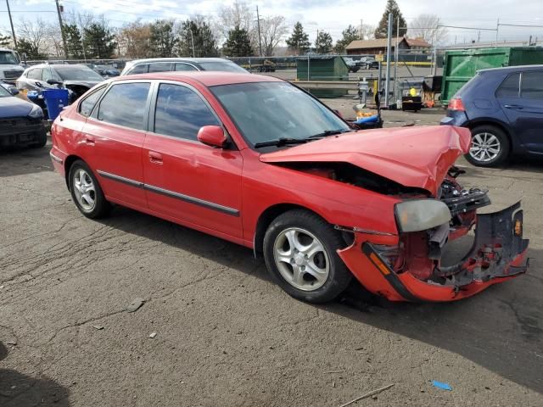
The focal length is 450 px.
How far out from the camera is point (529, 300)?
338 centimetres

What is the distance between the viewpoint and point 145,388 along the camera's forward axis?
2.57 meters

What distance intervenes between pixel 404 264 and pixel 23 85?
53.1 ft

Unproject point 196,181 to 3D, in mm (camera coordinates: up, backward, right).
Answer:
(192, -3861, -641)

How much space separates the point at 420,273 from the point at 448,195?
82cm

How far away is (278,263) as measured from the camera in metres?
3.47

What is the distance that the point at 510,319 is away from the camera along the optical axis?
124 inches

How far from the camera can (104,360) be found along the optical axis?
9.25ft

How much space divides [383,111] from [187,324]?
12586mm

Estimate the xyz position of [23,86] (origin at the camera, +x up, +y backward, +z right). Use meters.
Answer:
(3.98, -15.41, -8.46)

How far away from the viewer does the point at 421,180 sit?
9.48 feet

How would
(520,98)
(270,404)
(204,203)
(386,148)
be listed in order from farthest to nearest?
(520,98) → (204,203) → (386,148) → (270,404)

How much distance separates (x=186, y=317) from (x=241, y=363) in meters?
0.68

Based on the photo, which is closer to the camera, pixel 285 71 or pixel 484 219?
pixel 484 219

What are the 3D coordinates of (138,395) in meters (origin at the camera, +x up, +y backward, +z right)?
(-1.07, -2.52, -0.74)

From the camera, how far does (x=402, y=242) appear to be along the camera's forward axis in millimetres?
3023

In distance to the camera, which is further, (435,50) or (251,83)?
(435,50)

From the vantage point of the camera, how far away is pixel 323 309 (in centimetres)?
332

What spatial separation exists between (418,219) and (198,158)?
1880 mm

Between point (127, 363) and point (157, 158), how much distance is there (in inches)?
76.6

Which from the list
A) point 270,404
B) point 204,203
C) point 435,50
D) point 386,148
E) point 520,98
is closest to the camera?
point 270,404

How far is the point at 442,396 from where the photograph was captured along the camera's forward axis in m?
2.46
